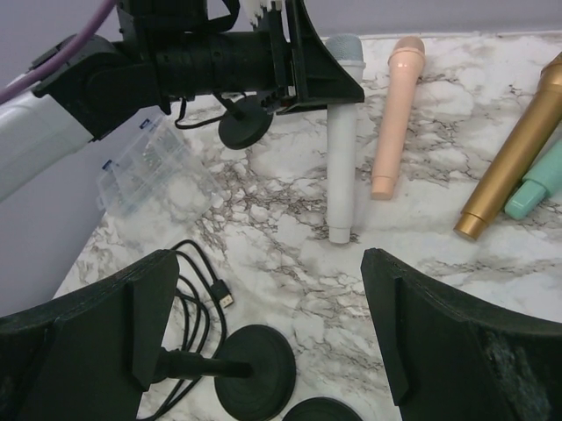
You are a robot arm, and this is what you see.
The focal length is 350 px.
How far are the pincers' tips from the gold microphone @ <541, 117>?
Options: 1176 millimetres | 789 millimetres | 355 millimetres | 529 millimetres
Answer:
355 millimetres
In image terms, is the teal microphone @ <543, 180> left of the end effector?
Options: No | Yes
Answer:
No
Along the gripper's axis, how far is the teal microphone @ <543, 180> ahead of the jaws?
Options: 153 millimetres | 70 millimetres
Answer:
153 millimetres
